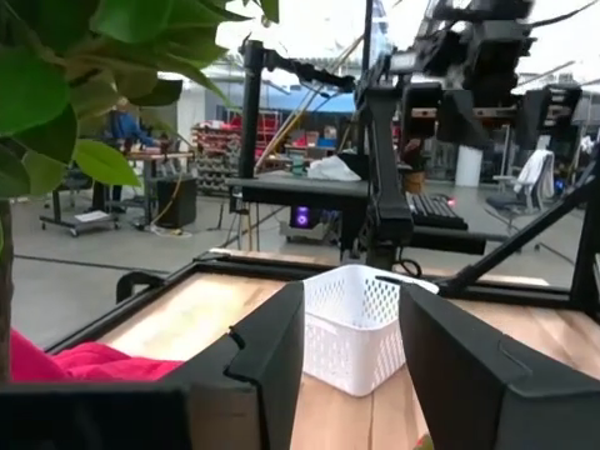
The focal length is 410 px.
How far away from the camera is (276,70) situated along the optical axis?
3.915 ft

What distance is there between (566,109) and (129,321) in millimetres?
612

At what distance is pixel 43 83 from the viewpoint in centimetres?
10.9

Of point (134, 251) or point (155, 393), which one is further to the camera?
point (134, 251)

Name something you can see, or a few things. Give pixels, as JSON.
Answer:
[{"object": "tupperware", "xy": [353, 325]}, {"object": "red cloth", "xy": [75, 363]}]

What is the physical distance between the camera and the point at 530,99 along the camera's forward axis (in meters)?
0.41

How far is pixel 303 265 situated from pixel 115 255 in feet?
9.45

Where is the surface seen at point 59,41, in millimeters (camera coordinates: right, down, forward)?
(-68, -52, 117)

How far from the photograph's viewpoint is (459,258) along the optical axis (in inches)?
39.32

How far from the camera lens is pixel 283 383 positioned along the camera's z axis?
0.07 meters

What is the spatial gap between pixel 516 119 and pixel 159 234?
3803 millimetres

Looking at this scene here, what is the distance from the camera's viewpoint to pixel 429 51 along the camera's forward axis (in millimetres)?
531

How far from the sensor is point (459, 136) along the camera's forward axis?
16.60 inches

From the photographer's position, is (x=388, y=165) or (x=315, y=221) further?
(x=315, y=221)

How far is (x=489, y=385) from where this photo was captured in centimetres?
6.0

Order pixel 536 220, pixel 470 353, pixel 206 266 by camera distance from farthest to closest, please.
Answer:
1. pixel 206 266
2. pixel 536 220
3. pixel 470 353

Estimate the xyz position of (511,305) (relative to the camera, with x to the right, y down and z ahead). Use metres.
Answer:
(0.378, 0.144, 0.702)

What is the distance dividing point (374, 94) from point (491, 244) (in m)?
0.50
